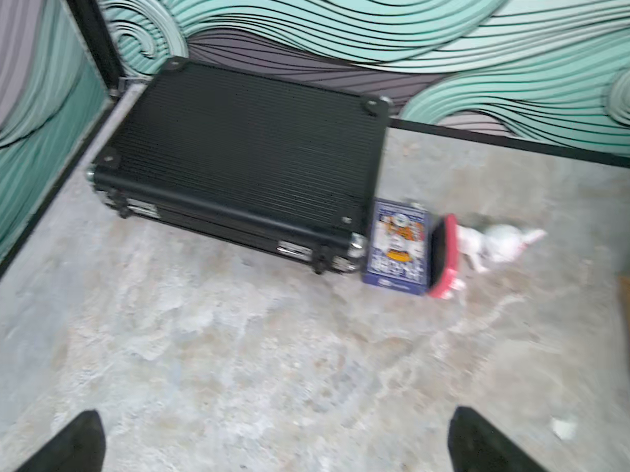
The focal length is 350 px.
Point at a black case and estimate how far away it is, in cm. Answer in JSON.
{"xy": [245, 157], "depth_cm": 36.7}
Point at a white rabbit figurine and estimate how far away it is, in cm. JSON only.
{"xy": [503, 241], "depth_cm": 34.0}
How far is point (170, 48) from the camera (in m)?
0.513
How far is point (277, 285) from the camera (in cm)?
36.0
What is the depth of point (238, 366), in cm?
32.2
